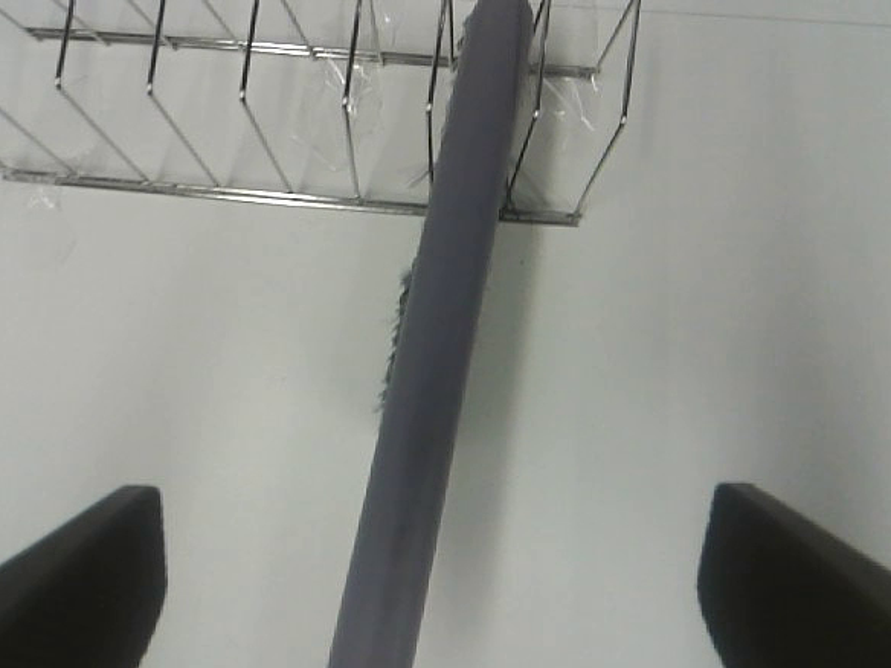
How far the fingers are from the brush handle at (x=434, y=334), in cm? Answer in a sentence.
The brush handle at (x=434, y=334) is 16.2 centimeters away.
